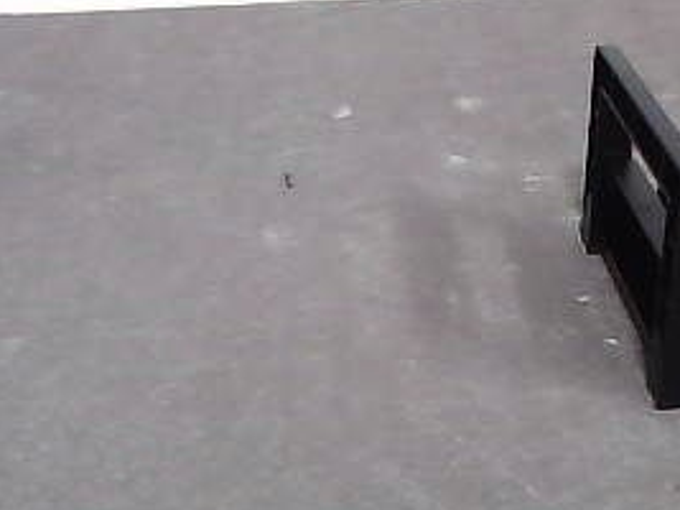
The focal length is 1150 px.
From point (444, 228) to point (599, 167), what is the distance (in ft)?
0.225

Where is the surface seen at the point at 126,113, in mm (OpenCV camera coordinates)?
(-108, -71, 604)

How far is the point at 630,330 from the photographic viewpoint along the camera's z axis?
1.305ft

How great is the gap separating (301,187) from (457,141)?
87mm

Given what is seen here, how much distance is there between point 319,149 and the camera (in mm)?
553

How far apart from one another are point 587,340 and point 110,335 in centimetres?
16.6

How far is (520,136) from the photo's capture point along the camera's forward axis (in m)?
0.556

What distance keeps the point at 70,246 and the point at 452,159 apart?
176 mm

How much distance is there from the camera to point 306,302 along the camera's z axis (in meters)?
0.424

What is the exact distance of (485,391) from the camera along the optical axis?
368 millimetres

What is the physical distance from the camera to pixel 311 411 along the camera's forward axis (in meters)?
0.362

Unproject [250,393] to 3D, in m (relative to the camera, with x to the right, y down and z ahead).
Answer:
(-0.029, 0.045, 0.373)

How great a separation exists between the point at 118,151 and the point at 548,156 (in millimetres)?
202

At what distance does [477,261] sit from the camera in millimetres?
447

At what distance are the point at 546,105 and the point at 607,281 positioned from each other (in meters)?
0.185

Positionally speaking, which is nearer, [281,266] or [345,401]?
[345,401]

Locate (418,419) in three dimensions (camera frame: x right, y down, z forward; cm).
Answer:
(2.4, 5.1, 35.6)

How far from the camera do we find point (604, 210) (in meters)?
0.441

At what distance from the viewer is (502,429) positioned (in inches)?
13.73
